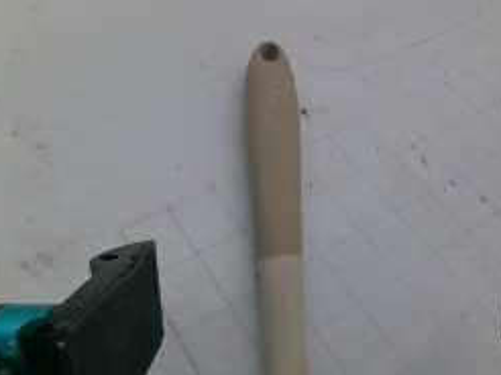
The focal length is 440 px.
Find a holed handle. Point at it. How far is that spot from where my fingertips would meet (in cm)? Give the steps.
Where the fingertips would meet: at (327, 273), depth ≈ 11.4 cm
Holed handle: at (280, 253), depth ≈ 16.4 cm
Ahead = object depth - fingertip depth = 16.4 - 11.4 = 5.0 cm
Right of the fingertips ≈ -1.3 cm
Down from the fingertips ≈ -0.4 cm
Straight-line distance = sqrt(ahead^2 + right^2 + down^2) = sqrt(5.0^2 + (-1.3)^2 + (-0.4)^2) = 5.2 cm
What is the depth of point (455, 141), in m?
0.21
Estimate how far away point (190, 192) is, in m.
0.18
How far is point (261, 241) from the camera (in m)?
0.17
